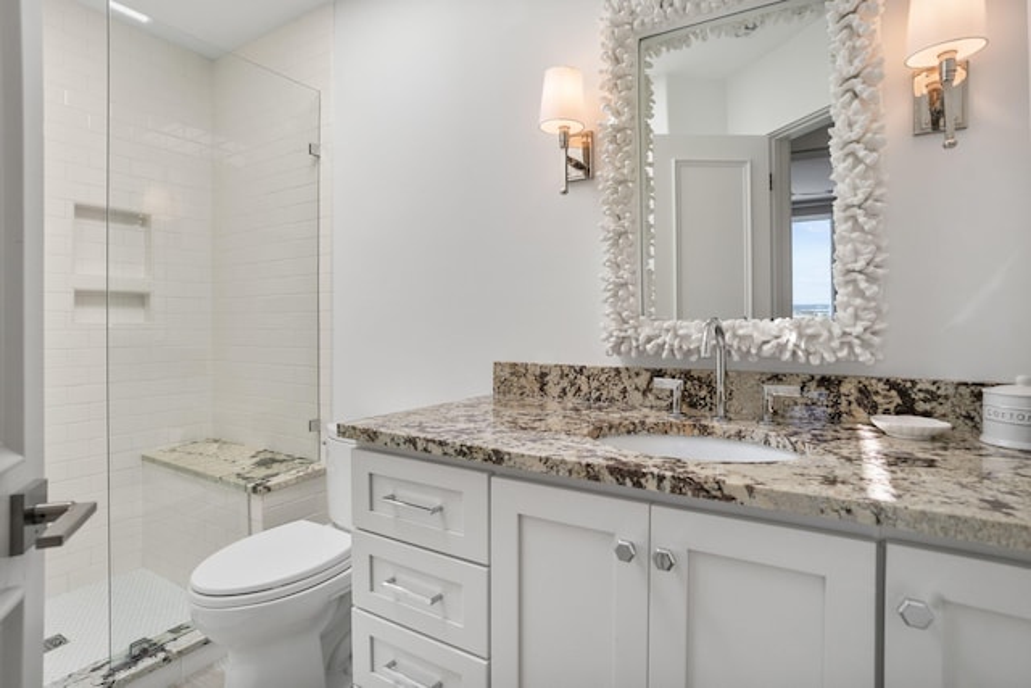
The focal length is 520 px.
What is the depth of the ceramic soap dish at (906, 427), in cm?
98.8
